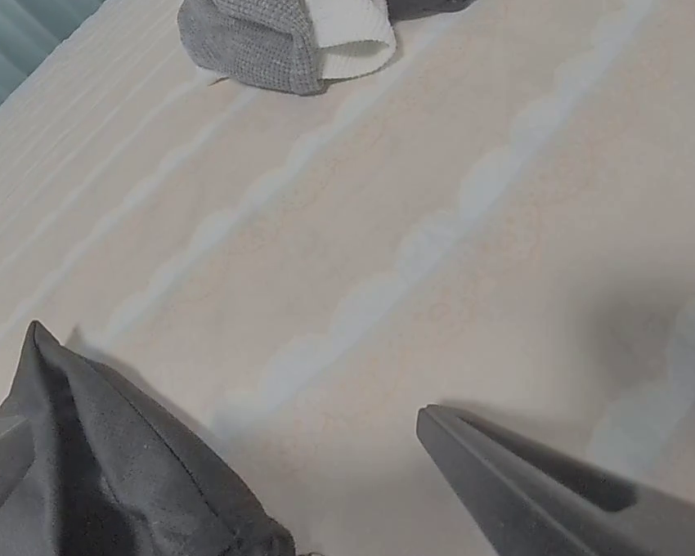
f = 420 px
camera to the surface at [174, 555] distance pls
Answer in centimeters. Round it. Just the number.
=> 9
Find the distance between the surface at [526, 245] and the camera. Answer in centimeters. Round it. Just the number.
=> 13
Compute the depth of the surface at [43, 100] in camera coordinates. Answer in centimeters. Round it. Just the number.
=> 50
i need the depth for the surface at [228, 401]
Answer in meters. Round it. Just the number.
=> 0.14
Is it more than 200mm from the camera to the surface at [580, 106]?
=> No
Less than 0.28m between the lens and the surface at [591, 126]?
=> Yes
